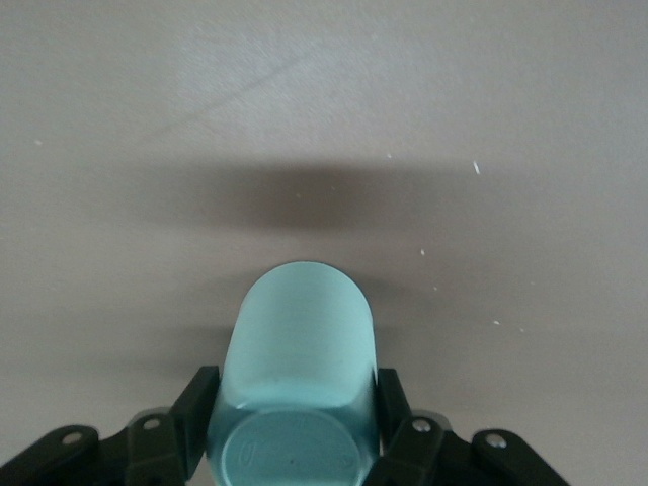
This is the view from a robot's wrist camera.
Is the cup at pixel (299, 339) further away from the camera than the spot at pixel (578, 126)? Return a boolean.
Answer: false
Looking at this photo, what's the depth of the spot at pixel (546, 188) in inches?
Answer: roughly 7.0 in
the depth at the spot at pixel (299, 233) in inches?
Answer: roughly 7.2 in
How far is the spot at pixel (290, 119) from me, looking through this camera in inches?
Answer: roughly 6.7 in
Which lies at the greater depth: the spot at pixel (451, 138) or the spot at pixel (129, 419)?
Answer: the spot at pixel (129, 419)
